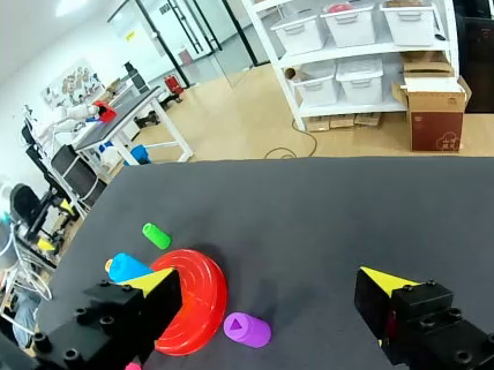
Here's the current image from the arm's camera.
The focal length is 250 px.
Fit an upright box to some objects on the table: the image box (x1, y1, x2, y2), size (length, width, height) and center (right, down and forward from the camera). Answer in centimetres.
- purple plastic cylinder: [224, 312, 271, 348], [3.3, 3.3, 5.3], [-0.1, 16.2, 23.5] cm

